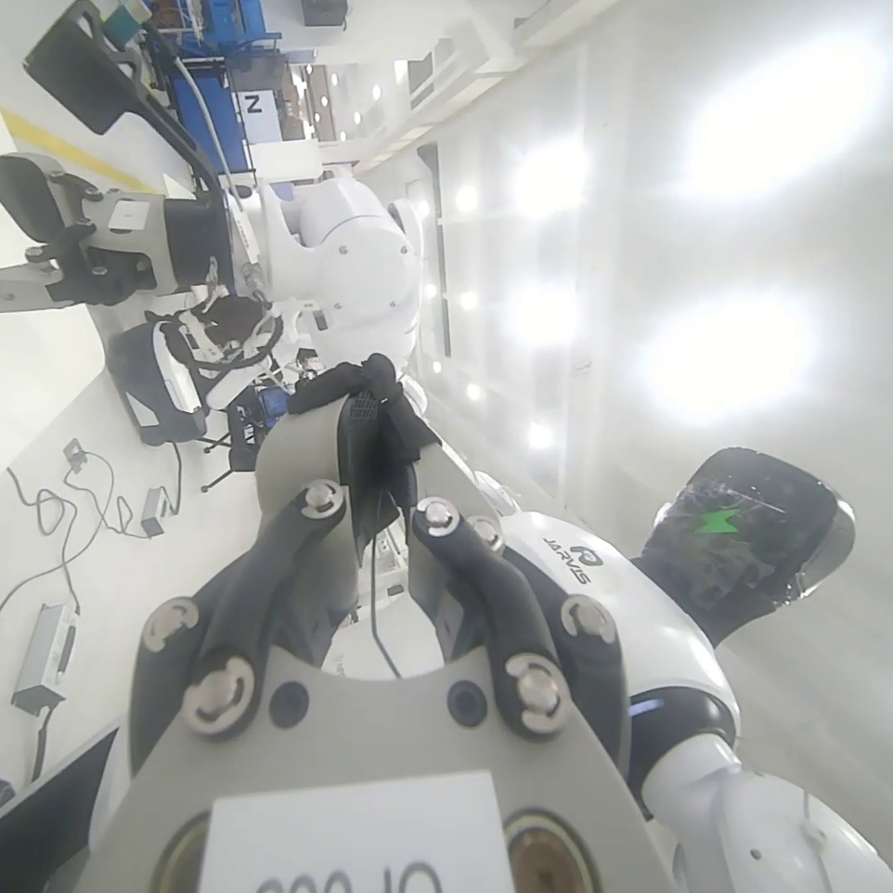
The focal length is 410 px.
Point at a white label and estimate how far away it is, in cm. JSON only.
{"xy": [422, 839], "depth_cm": 4.7}
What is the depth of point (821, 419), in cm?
313.6
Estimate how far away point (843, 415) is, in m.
3.023
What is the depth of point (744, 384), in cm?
351.2
